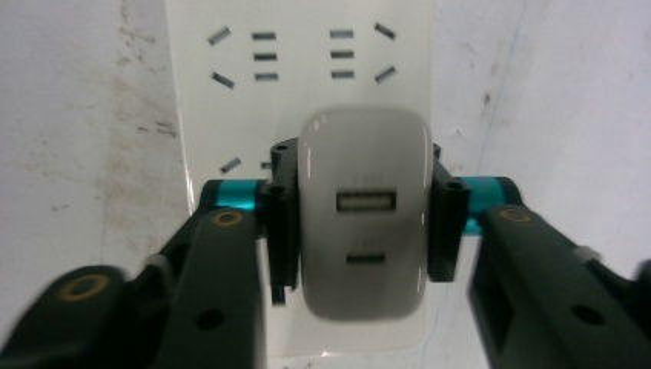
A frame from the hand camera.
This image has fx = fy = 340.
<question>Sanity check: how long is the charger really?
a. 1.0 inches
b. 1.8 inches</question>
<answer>b. 1.8 inches</answer>
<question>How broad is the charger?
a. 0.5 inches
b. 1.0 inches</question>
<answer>b. 1.0 inches</answer>
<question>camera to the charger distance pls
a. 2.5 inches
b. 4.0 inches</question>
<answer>a. 2.5 inches</answer>
